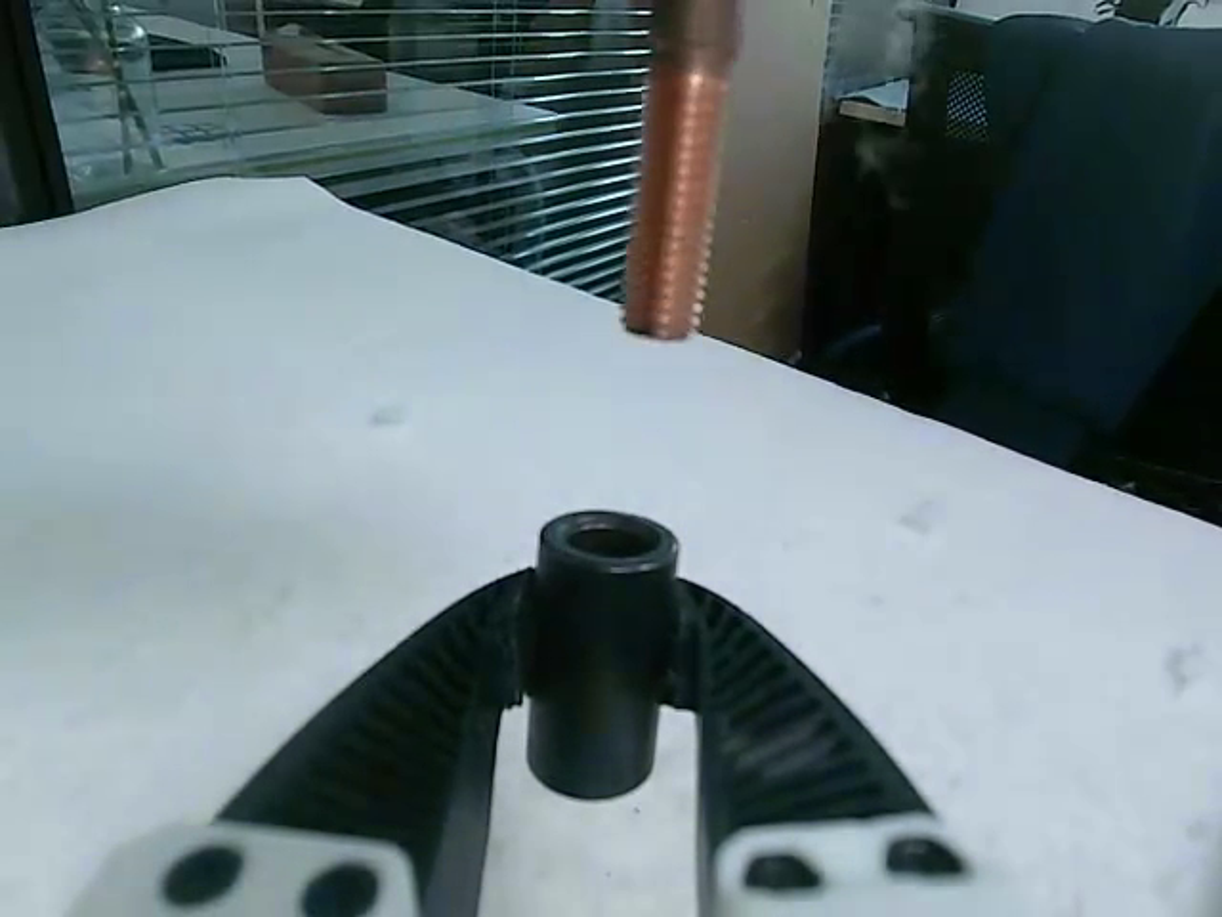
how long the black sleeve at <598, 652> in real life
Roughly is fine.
I'd guess 4 centimetres.
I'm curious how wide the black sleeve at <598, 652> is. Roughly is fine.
My estimate is 2 centimetres.
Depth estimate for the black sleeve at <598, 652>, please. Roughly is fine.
About 12 centimetres.
